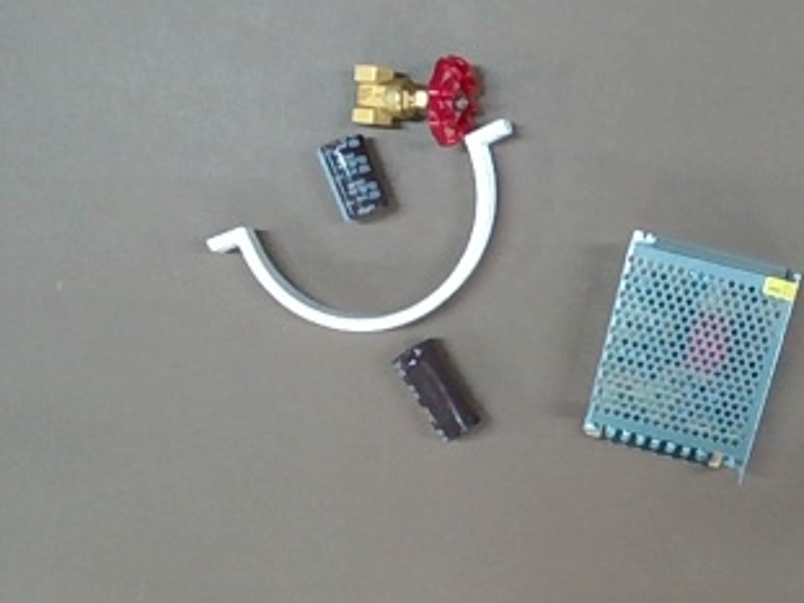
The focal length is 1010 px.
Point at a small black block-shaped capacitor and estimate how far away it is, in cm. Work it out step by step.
Location: (358, 177)
Opposite edges: (339, 138), (373, 218)
Apparent size = √((373 − 339)² + (218 − 138)²) = 87 px
Actual size ≈ 5.1 cm
Distance = focal length × actual size ÷ apparent size = 1010 × 5.1 ÷ 87 = 59.2 cm
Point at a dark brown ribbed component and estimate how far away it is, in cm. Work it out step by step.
Location: (438, 389)
Opposite edges: (411, 345), (469, 433)
Apparent size = √((469 − 411)² + (433 − 345)²) = 105 px
Actual size ≈ 6.6 cm
Distance = focal length × actual size ÷ apparent size = 1010 × 6.6 ÷ 105 = 63.5 cm
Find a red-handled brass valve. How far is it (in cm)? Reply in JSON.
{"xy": [422, 99], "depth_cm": 58.5}
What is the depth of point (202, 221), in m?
0.633
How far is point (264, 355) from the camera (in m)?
0.644
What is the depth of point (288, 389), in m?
0.647
